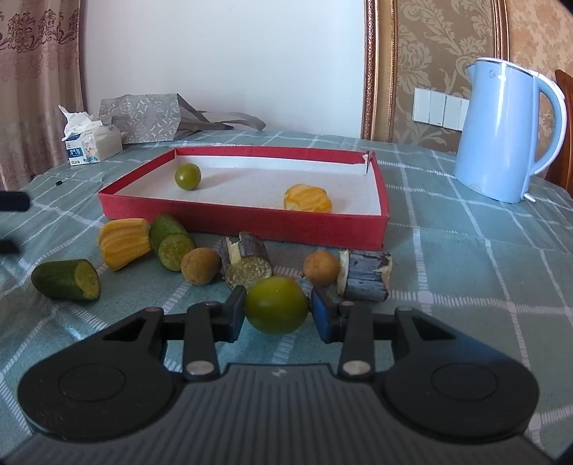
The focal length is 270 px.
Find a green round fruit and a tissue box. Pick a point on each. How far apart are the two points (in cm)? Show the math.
Green round fruit: pixel (187, 176), depth ≈ 32.0 cm
Tissue box: pixel (91, 143), depth ≈ 48.5 cm
Offset across the image ≈ 34.0 cm
Depth offset = 48.5 - 32.0 = 16.5 cm
Straight-line distance = sqrt(offset across the image^2 + depth offset^2) = sqrt(34.0^2 + 16.5^2) = 37.8 cm
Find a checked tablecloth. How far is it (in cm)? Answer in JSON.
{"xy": [466, 286], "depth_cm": 18.1}
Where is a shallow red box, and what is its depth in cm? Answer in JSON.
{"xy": [244, 218], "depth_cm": 23.0}
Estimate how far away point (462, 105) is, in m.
0.519
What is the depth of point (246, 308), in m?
0.120
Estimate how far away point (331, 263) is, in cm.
18.6
